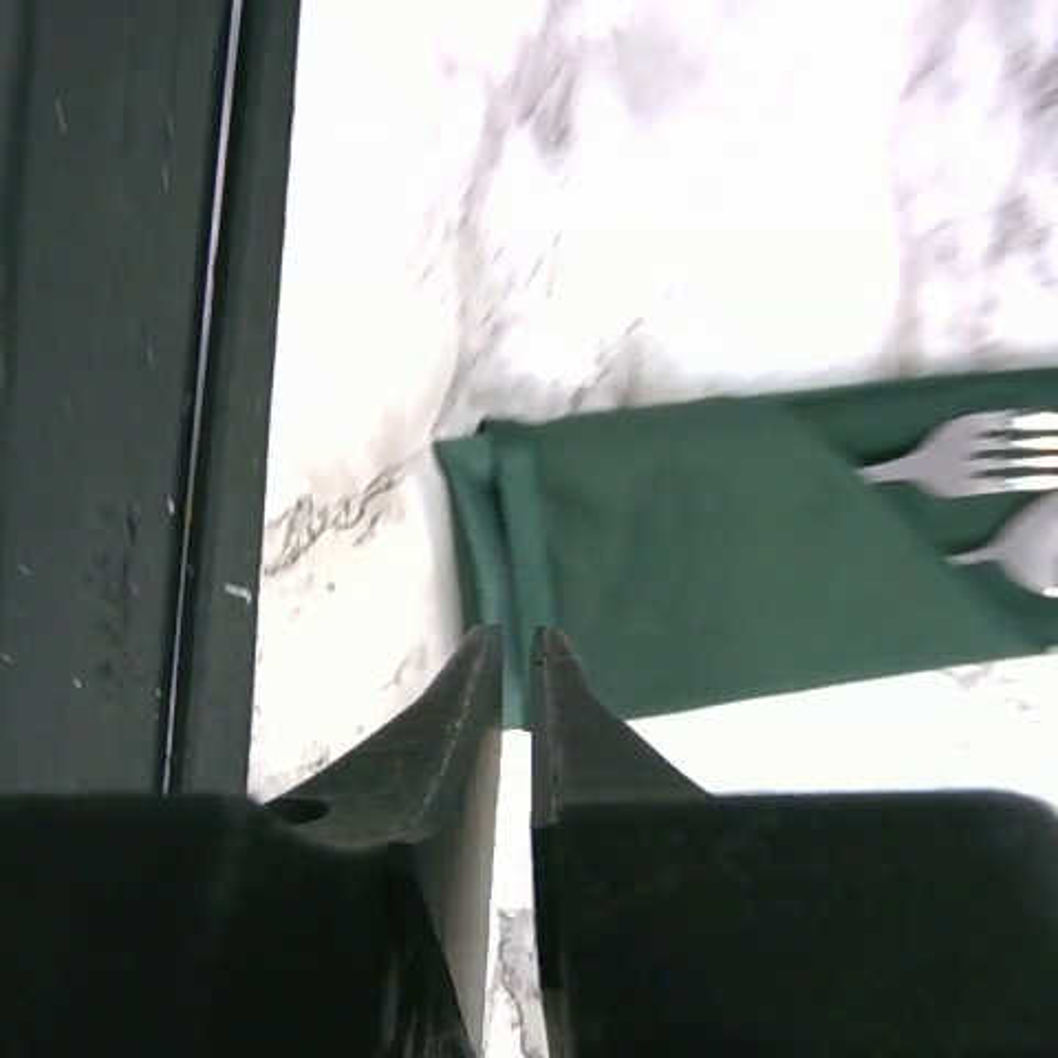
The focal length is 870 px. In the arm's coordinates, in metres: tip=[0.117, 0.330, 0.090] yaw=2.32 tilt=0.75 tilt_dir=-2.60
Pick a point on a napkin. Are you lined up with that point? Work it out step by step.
Napkin: at (715, 560)
Going straight down, the gripper lands at: (477, 576)
Error right in the picture: about 0.058 m
Error up in the picture: about 0.004 m
Picture right, in the arm's axes = (cos(yaw), sin(yaw)) = (cos(2.32), sin(2.32)) = (-0.681, 0.732)
Picture up, in the arm's axes = (-sin(yaw), cos(yaw)) = (-0.732, -0.681)
Move = error right * picture right + error up * picture up = 0.058 * (-0.681, 0.732) + 0.004 * (-0.732, -0.681) = (-0.042, 0.040) m
Target = tip + move = (0.117, 0.330) + (-0.042, 0.040) = (0.075, 0.370) m
Distance to move = sqrt((-0.042)^2 + 0.040^2) = 0.058 m
Lined up (within 0.02 m)? 0.058 >= 0.02, so no
